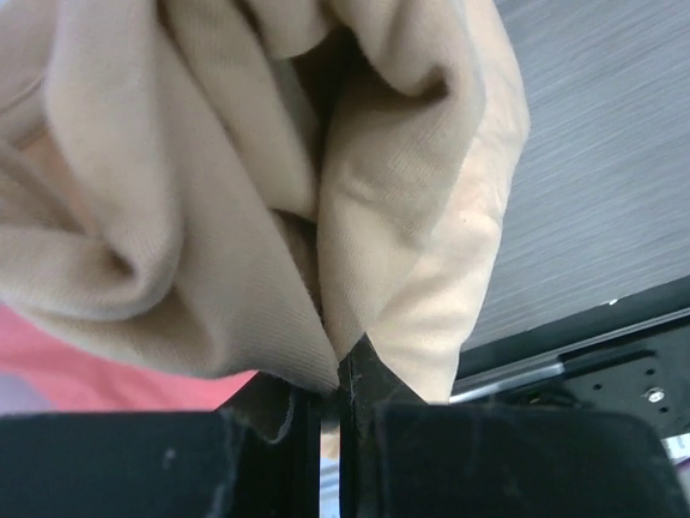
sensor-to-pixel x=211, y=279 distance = 93mm
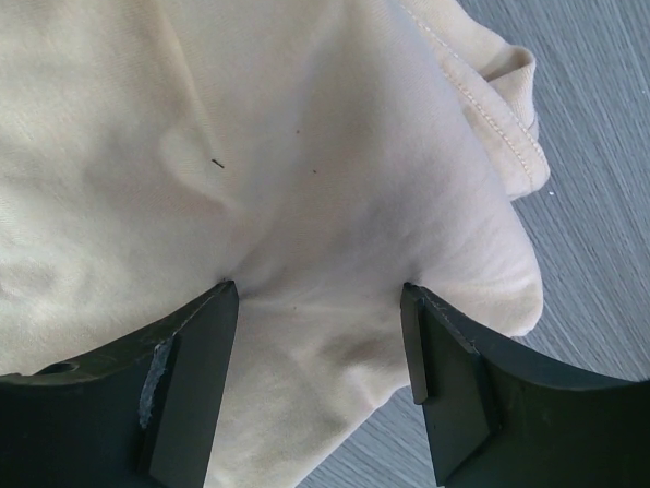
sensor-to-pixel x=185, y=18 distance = 111mm
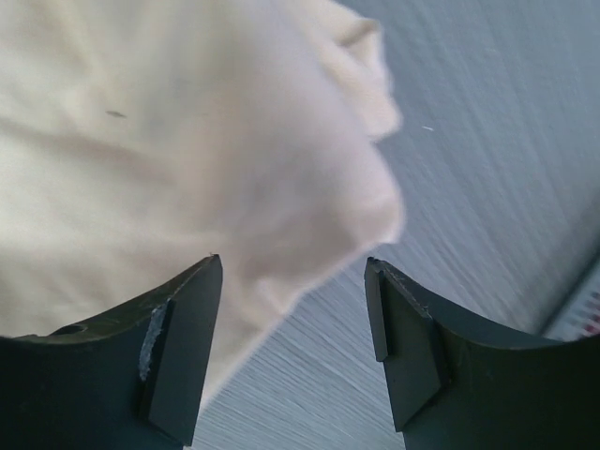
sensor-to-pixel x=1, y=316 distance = 153mm
